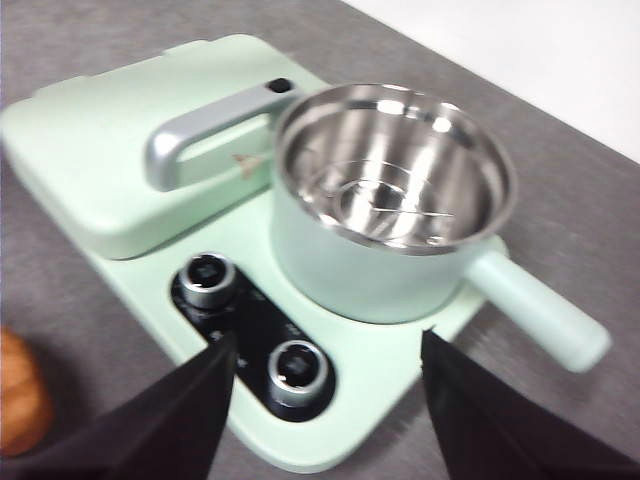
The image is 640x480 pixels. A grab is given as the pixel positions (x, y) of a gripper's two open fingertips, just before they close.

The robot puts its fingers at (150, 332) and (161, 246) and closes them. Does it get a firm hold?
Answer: No

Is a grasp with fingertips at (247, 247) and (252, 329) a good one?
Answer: No

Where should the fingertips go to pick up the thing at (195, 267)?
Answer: [[201, 331], [207, 247]]

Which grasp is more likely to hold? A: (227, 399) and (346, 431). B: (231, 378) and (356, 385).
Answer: B

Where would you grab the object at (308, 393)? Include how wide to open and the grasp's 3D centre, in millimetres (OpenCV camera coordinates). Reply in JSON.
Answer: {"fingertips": [[250, 366], [341, 388]], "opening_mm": 56, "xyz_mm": [-19, 84, 272]}

